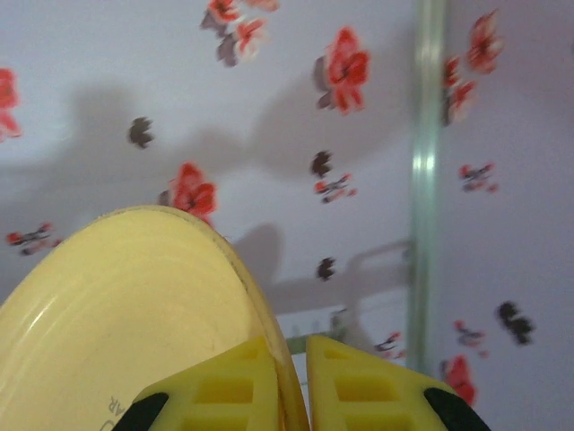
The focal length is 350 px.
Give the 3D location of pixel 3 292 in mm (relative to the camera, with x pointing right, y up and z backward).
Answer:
(-414, -110, -499)

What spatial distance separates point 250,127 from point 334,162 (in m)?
0.14

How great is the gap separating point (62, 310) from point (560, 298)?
1.509ft

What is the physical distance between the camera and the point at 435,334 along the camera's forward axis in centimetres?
61.7

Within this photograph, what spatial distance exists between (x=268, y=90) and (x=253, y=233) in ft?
0.71

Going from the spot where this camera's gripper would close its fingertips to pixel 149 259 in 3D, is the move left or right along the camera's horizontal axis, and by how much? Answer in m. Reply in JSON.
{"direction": "left", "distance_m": 0.062}

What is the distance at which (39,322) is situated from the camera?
16.3 centimetres

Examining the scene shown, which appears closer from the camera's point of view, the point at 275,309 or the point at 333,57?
the point at 333,57

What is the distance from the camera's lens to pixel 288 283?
588 millimetres

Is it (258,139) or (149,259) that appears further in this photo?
(258,139)

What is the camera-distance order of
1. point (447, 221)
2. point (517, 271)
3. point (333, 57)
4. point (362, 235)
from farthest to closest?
point (362, 235) > point (447, 221) > point (333, 57) > point (517, 271)

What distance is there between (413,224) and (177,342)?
20.74 inches

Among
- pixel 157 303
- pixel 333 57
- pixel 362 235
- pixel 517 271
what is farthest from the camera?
pixel 362 235

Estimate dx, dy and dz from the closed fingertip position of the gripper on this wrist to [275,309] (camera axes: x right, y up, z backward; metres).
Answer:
(-0.025, -0.122, -0.503)

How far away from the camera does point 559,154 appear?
1.180 feet

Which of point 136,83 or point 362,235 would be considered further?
point 362,235

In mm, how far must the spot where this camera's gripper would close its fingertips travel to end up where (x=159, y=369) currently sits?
74

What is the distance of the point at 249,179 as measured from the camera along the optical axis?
1.739ft

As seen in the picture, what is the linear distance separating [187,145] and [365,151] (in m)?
0.27

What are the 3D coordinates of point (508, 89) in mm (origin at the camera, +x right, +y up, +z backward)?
(259, 149, -408)

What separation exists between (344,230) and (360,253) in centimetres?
5.3

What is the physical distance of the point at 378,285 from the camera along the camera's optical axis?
2.046ft

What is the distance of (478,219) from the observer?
482 millimetres

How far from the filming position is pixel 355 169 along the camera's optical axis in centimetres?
55.8

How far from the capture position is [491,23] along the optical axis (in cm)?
41.7

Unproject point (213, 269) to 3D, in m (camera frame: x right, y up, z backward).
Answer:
(-0.028, -0.020, -0.128)

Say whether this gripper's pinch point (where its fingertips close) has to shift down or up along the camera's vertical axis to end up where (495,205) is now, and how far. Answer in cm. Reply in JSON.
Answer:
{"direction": "up", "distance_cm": 5.1}
